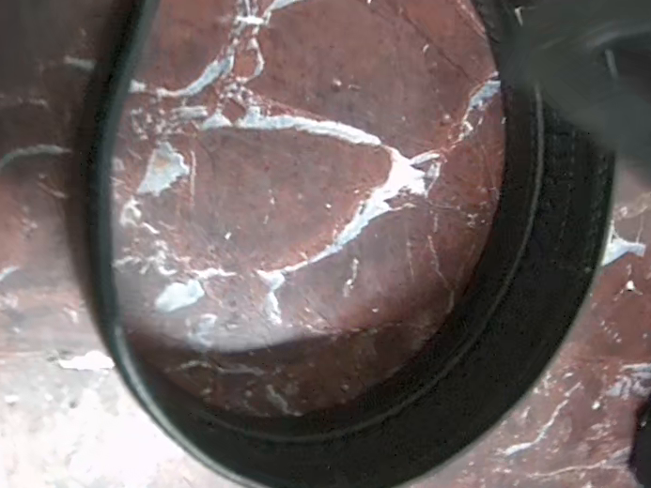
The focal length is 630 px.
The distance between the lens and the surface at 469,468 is 23.3 cm.
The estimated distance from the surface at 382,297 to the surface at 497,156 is 5.5 cm.
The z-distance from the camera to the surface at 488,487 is 24.0 cm.
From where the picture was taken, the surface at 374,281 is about 19.5 cm away.
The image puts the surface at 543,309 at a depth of 20.3 cm.
